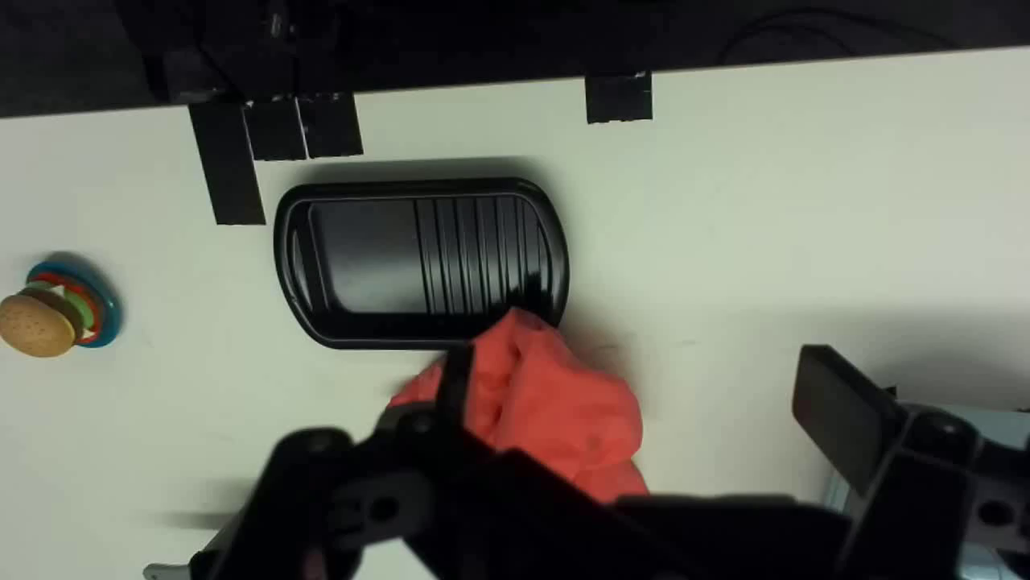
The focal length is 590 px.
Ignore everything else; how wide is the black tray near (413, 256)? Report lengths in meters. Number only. 0.150
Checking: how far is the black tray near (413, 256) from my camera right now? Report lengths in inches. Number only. 20.9
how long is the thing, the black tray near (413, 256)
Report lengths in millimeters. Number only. 257
